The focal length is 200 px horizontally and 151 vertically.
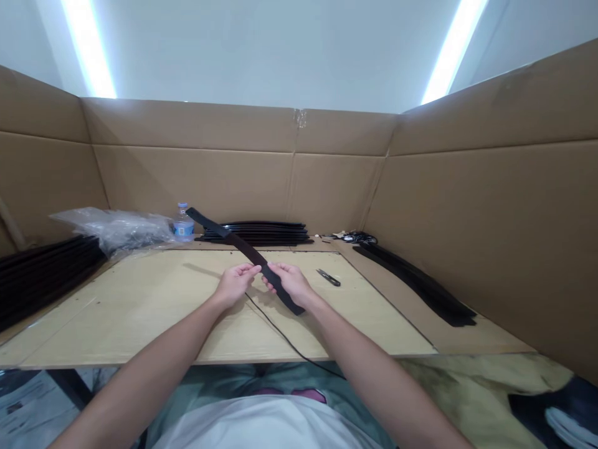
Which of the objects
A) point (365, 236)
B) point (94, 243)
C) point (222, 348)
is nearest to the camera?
point (222, 348)

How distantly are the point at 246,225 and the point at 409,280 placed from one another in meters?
0.57

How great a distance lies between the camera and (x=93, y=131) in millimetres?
546

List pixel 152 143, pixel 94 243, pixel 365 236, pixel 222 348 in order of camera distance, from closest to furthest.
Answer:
pixel 222 348 → pixel 94 243 → pixel 152 143 → pixel 365 236

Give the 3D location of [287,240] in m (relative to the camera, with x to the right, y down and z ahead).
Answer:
(-0.049, 0.085, 0.796)

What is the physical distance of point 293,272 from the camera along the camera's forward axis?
411 millimetres

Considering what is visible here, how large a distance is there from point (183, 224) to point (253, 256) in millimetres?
439

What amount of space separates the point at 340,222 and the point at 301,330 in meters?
0.65

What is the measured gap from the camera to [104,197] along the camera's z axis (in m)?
0.63

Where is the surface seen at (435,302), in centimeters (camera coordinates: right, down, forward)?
(30.4, 23.7, 52.4)

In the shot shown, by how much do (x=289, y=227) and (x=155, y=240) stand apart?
0.51 metres

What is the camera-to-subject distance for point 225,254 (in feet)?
2.12

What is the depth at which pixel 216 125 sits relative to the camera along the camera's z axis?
0.62 m

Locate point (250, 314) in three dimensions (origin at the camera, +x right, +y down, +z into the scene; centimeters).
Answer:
(-10.0, 24.7, 39.3)

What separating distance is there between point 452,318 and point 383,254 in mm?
316

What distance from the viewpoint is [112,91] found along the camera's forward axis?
66.5 centimetres

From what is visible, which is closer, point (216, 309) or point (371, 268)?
point (216, 309)

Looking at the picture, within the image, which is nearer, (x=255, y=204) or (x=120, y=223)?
(x=120, y=223)

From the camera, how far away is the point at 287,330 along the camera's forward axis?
372 mm

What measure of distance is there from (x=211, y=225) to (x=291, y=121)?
0.54m

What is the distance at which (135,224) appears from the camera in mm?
509

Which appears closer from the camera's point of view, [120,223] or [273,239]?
[120,223]

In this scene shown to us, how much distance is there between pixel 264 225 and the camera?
79.0 cm
